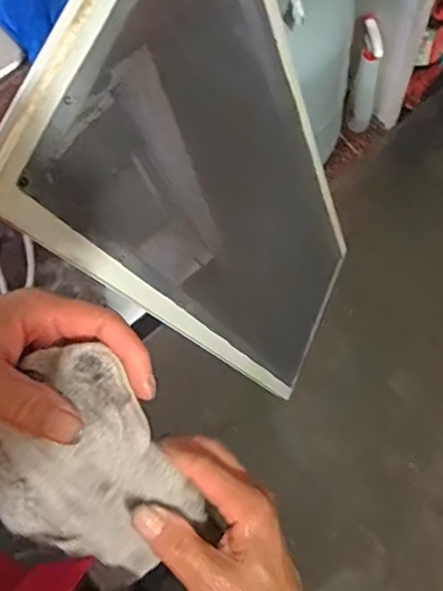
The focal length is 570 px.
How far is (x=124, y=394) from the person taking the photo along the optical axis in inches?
11.09

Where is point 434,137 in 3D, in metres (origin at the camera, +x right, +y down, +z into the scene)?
(0.534, -0.395, 1.376)

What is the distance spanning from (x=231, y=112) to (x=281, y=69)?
10.5 cm

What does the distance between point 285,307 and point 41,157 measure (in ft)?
2.69

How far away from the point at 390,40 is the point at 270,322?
2.024ft

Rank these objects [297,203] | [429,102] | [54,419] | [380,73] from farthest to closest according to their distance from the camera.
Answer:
1. [429,102]
2. [380,73]
3. [297,203]
4. [54,419]

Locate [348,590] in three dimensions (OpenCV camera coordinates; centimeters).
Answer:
(25.7, 59.1, 112.2)

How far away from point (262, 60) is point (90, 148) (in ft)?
1.03

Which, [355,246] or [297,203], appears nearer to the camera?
[297,203]

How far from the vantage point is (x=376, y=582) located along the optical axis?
111.9 cm

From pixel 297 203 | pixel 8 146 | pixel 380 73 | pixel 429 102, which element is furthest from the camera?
pixel 429 102

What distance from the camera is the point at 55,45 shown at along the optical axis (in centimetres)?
39.7

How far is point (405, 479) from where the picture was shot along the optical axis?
115.9cm

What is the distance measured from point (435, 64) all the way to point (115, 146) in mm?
770

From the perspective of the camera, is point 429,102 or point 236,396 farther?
point 429,102

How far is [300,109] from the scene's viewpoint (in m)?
0.81

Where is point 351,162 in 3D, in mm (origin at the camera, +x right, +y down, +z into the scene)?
(324, -330, 1380)

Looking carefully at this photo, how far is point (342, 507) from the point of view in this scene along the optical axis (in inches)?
47.31

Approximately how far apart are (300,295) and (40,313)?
3.075 ft

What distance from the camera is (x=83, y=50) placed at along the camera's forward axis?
1.326 feet

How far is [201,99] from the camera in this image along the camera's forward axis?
2.549ft

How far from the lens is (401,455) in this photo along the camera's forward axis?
118.2cm

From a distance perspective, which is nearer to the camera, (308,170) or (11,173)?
(11,173)
